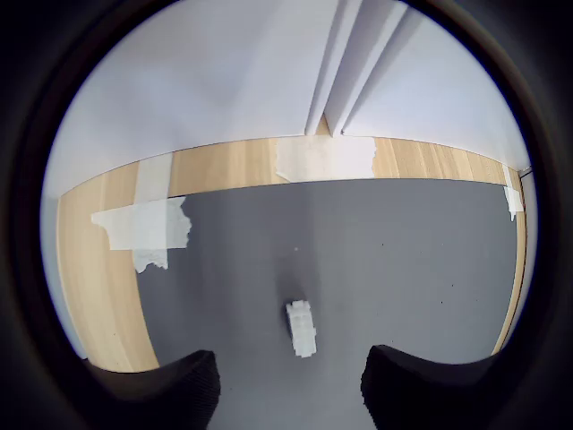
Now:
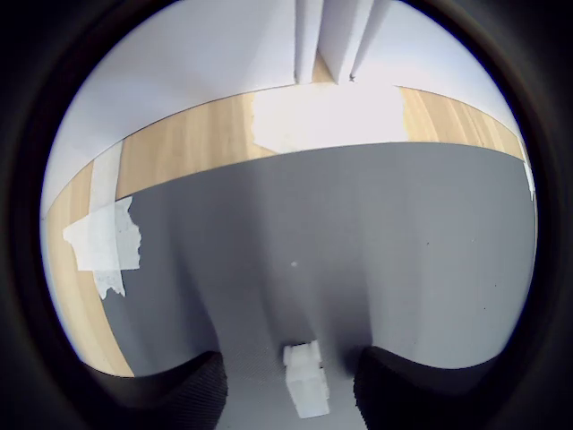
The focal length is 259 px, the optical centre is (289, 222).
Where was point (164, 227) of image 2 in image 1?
[211, 220]
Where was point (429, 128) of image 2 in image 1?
[392, 167]
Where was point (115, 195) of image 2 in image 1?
[168, 194]
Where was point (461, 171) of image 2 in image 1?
[415, 198]
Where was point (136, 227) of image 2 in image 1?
[187, 218]
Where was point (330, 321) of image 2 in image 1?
[316, 287]
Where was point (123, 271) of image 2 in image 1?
[169, 250]
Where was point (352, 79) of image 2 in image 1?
[342, 133]
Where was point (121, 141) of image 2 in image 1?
[170, 153]
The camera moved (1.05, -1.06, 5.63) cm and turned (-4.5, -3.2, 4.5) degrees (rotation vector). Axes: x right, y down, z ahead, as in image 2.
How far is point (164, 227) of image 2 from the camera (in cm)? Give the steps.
Same point in image 1: (211, 220)
Lens distortion: too large to triangulate
Estimated depth ≈ 8.4 cm
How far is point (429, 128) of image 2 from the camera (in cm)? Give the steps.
Same point in image 1: (392, 167)
Lens distortion: too large to triangulate
Estimated depth ≈ 8.5 cm
